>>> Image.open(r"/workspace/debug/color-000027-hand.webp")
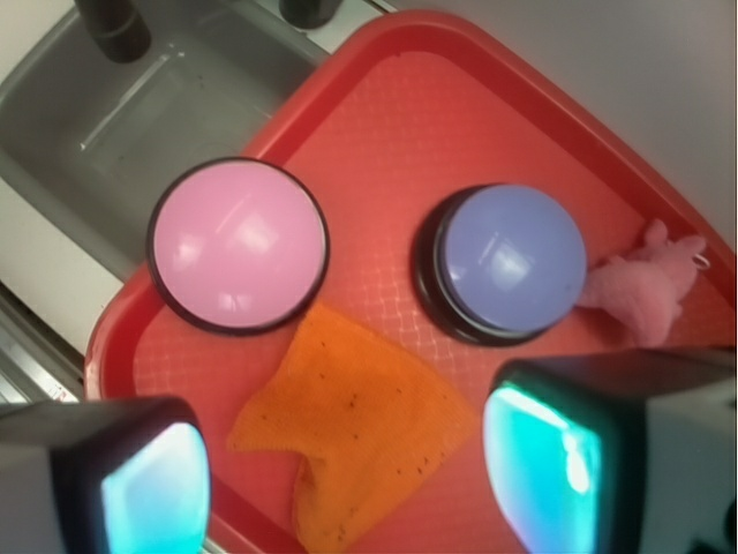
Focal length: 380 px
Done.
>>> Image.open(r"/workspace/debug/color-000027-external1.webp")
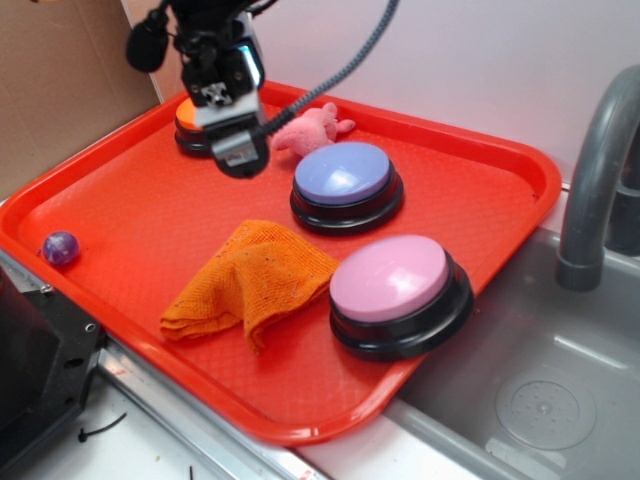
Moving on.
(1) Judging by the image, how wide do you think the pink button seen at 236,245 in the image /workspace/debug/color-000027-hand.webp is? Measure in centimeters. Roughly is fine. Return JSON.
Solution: {"estimate_cm": 8}
